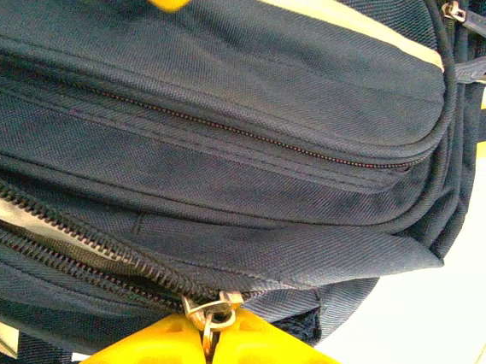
In the wrist-mounted camera's picture, how far above or below the tool's aim does the bag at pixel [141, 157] appear in meters? Answer: 0.041 meters up.
What is the depth value of the bag in meters? Answer: 0.100 meters.
Could you work out how far sideways the hand has to go to line up with the bag in meters? Answer: 0.021 meters to the left.
